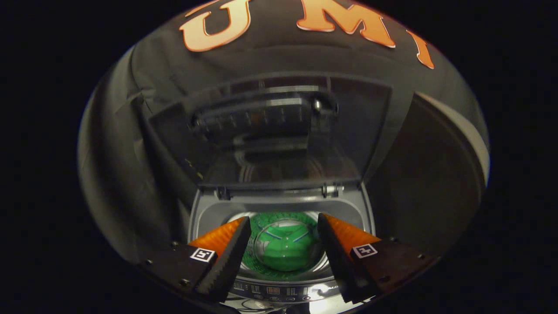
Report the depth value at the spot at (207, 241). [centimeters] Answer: 8.6 cm
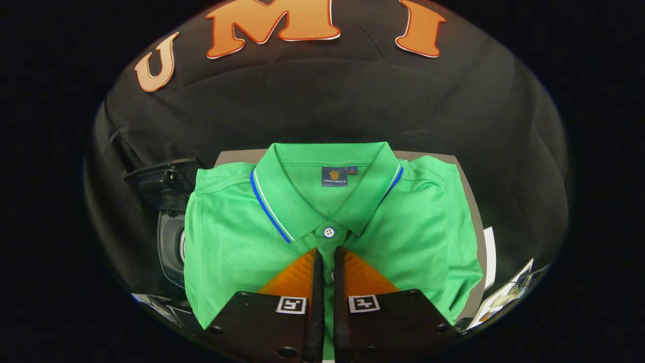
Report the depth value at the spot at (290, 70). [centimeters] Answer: 37.7 cm
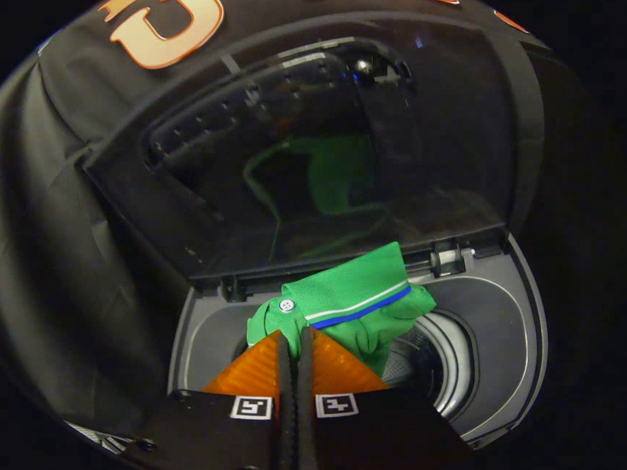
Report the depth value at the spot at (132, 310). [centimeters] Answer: 48.1 cm
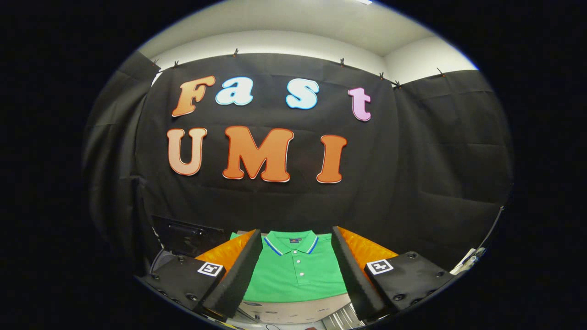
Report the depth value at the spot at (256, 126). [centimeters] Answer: 75.9 cm
